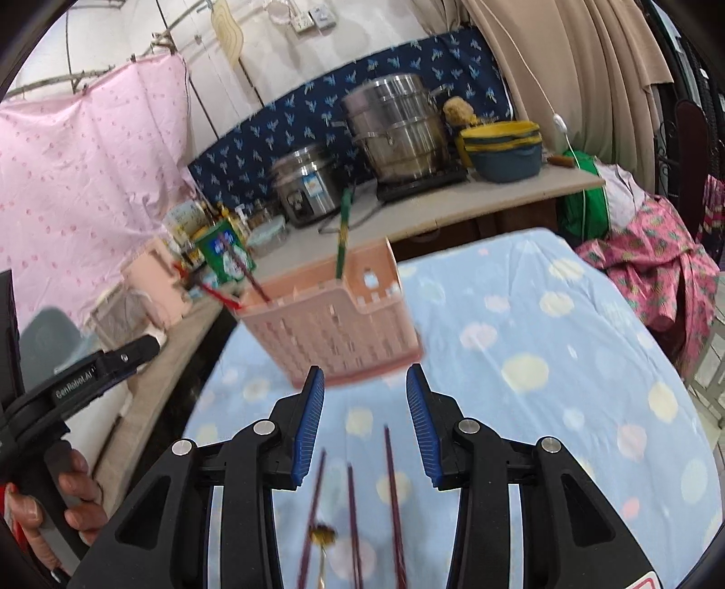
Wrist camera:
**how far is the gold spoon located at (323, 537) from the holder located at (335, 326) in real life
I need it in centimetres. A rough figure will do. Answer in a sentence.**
In the real scene, the holder located at (335, 326) and the gold spoon located at (323, 537) are separated by 22 cm, point to point.

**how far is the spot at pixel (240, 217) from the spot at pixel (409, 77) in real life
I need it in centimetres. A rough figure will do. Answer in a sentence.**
In the real scene, the spot at pixel (409, 77) and the spot at pixel (240, 217) are separated by 90 cm, point to point.

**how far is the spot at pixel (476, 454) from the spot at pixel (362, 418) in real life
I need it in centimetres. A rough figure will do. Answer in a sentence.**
In the real scene, the spot at pixel (362, 418) and the spot at pixel (476, 454) are separated by 26 cm, point to point.

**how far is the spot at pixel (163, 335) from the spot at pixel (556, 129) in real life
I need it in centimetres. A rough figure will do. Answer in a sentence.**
In the real scene, the spot at pixel (556, 129) and the spot at pixel (163, 335) are separated by 147 cm, point to point.

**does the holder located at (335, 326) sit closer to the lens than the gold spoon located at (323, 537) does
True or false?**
false

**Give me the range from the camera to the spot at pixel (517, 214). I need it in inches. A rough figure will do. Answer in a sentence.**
Seen from the camera, the spot at pixel (517, 214) lies at a depth of 26 in.

